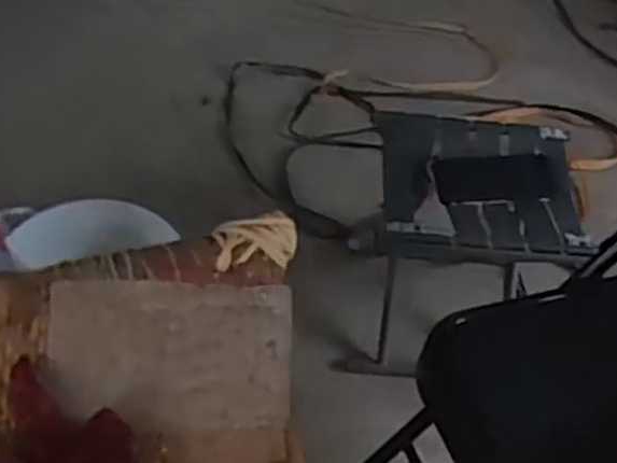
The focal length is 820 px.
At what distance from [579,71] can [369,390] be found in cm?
99.7

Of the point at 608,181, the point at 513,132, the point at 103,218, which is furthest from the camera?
the point at 608,181

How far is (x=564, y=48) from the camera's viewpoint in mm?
2034

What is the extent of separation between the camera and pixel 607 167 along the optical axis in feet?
5.311

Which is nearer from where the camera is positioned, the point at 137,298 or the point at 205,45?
the point at 137,298

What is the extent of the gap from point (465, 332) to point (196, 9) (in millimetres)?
1242

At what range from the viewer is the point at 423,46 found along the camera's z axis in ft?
6.280

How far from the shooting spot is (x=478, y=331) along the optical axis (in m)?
0.783

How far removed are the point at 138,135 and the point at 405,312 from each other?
0.605m

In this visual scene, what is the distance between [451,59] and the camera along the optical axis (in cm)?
194.2

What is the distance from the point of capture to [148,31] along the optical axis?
1.800 m

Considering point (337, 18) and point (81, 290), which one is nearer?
point (81, 290)

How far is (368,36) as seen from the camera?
6.246 ft

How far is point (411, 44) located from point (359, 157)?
0.480 metres

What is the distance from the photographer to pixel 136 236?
111.9 centimetres

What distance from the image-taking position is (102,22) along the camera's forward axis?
173.0 cm

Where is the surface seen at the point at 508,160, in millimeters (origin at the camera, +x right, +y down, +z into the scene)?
(289, -102, 1168)

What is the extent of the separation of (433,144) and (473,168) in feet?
0.377

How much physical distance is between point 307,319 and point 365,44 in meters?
0.872

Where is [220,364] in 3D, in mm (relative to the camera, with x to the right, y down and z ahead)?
(-68, 103, 634)

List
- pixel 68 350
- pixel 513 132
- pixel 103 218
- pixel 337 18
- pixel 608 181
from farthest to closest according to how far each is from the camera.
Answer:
pixel 337 18, pixel 608 181, pixel 513 132, pixel 103 218, pixel 68 350

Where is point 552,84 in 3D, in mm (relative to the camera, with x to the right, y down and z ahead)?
(536, -322, 1769)

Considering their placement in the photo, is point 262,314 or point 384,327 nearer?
point 262,314
